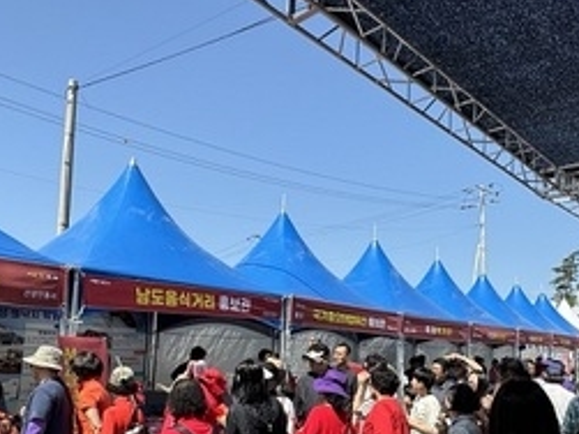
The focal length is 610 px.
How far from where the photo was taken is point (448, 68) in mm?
5887

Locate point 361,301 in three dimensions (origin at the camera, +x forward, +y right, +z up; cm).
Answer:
(1263, 150, -181)

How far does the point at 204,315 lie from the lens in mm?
8218

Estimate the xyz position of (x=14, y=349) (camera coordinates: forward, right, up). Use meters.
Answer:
(7.36, -3.32, -1.65)

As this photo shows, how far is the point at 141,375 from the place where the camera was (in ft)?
28.2

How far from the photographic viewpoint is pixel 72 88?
523 inches

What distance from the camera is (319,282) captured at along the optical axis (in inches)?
449

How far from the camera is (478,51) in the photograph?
5504mm

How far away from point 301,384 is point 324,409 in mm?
2048

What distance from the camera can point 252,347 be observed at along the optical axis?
33.0ft

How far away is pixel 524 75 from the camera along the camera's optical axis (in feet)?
19.1

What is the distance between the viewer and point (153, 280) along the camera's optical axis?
301 inches

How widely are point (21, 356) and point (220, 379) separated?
10.7 ft

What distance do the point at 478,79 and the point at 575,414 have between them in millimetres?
3264

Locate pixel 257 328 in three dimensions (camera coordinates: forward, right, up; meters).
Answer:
(10.10, -0.53, -1.92)
